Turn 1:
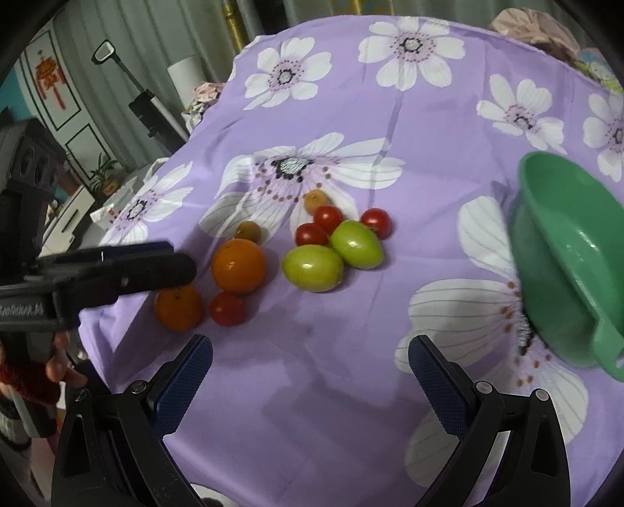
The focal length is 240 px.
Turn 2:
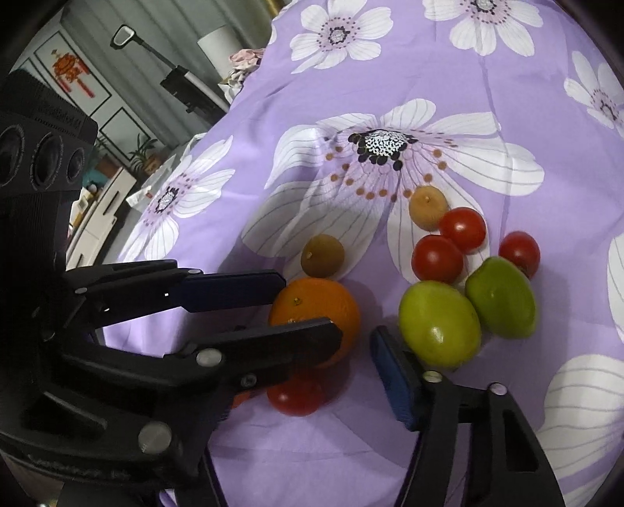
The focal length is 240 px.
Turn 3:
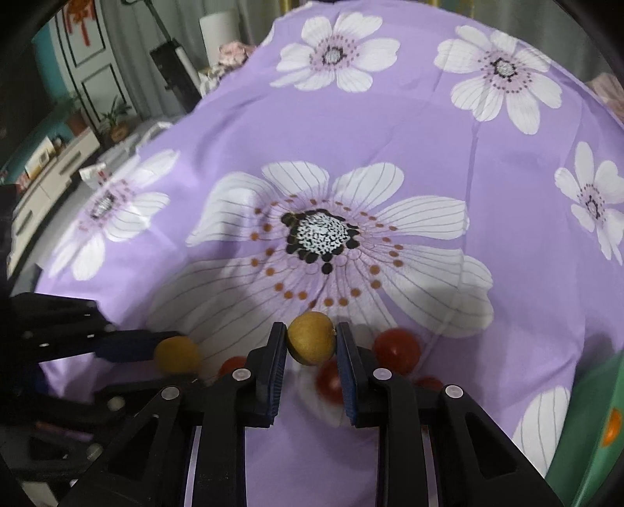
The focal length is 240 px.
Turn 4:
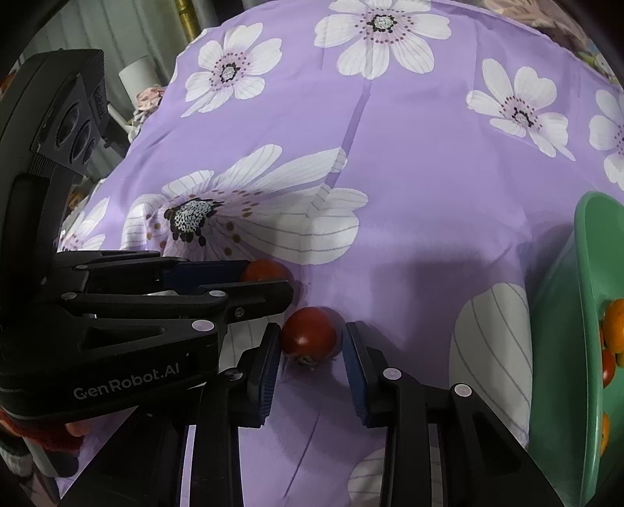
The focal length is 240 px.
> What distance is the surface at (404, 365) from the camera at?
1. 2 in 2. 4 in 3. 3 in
2.
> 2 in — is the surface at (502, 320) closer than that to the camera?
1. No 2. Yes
1.
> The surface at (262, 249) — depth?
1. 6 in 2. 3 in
1.
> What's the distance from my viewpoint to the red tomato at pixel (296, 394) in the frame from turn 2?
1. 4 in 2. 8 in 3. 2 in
1.
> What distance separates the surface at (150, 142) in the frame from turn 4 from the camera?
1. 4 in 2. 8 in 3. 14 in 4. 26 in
3.
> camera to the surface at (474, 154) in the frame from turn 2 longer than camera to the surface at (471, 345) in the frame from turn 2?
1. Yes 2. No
1.
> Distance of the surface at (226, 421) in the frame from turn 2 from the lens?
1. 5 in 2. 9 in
1.
